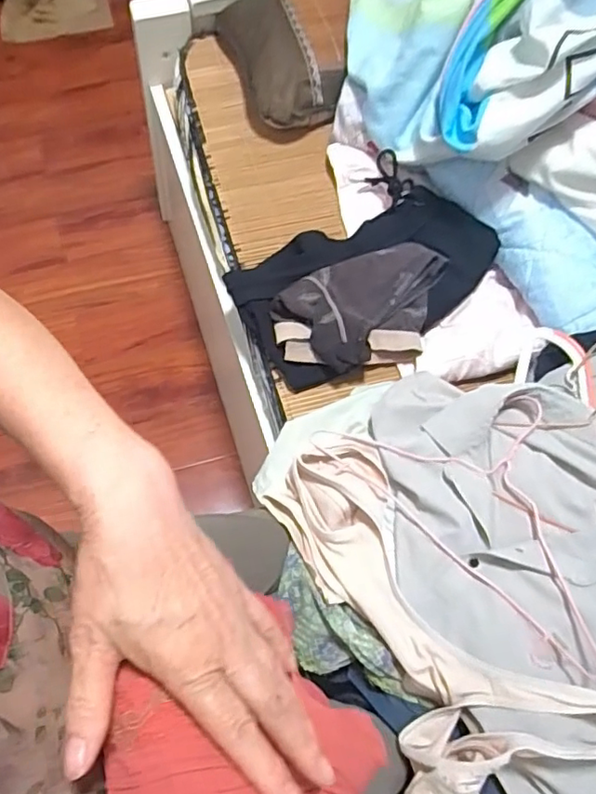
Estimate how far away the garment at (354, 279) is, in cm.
79.7
